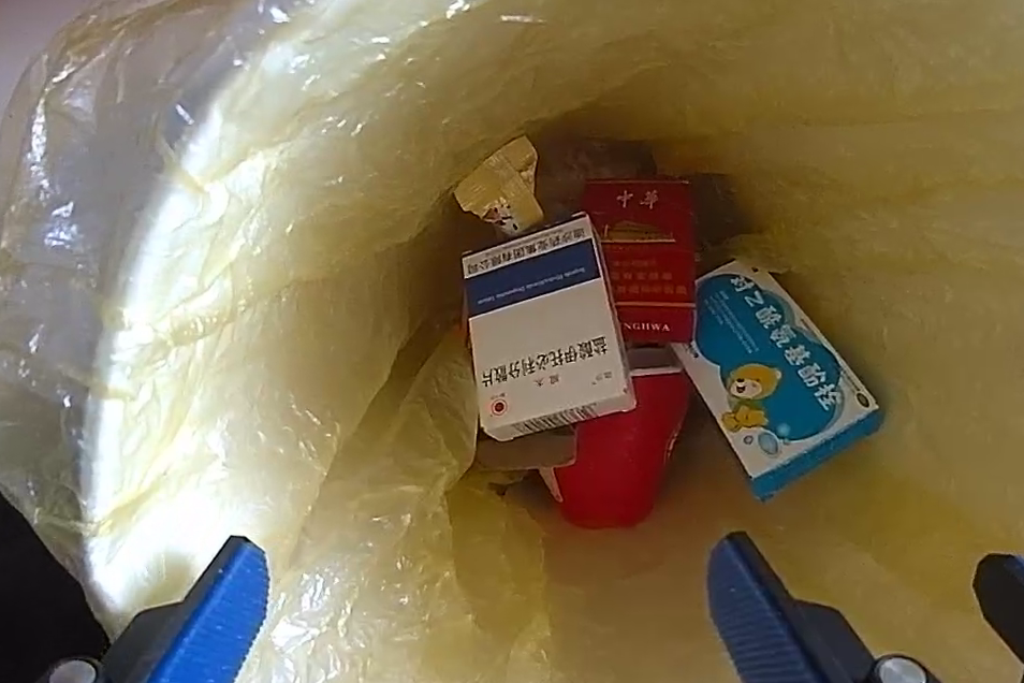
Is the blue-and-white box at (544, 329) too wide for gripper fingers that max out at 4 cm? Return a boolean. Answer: True
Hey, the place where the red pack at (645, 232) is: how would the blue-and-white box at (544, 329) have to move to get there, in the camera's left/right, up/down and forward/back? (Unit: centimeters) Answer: right: 4.8, up: 4.5, forward: 2.1
